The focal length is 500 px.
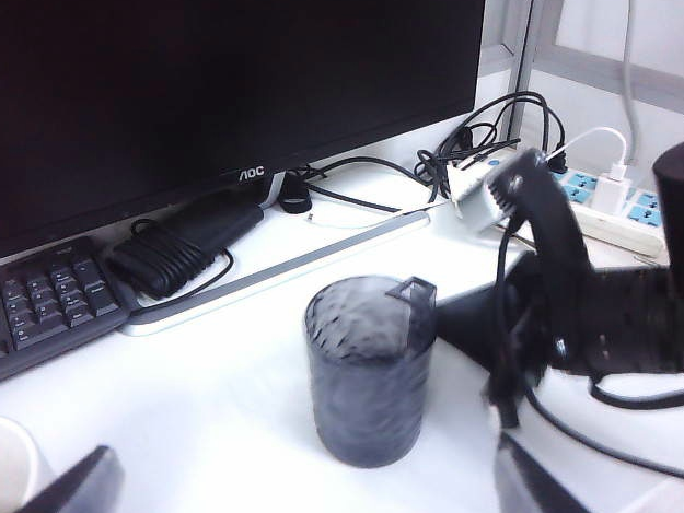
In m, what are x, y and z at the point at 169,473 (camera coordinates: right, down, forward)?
(-0.110, 0.138, 0.321)

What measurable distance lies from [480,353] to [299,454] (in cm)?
13.5

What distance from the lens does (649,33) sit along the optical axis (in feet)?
1.891

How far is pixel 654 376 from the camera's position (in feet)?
1.200

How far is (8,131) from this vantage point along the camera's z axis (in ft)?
1.091

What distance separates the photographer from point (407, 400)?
0.288 m

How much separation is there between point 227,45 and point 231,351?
0.776 ft

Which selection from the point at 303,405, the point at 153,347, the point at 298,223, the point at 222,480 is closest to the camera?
the point at 222,480

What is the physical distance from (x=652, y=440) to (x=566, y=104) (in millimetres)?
512

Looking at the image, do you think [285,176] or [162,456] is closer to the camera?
[162,456]

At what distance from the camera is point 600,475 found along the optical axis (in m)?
0.308

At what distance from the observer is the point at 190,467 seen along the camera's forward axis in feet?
1.060

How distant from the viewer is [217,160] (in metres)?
0.421

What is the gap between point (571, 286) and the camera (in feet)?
0.868

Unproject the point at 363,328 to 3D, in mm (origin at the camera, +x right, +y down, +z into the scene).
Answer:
(13, 43, 293)

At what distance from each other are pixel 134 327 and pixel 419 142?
44.6 cm

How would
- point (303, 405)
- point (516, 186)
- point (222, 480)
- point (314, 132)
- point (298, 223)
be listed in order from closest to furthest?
point (516, 186), point (222, 480), point (303, 405), point (314, 132), point (298, 223)

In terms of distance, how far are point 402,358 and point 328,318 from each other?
50mm

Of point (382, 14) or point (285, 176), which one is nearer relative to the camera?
point (382, 14)

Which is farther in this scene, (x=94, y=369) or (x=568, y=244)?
(x=94, y=369)

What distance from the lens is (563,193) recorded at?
0.271 m

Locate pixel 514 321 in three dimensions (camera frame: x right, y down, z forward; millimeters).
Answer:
(97, 36, 278)

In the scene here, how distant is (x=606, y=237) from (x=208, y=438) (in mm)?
495
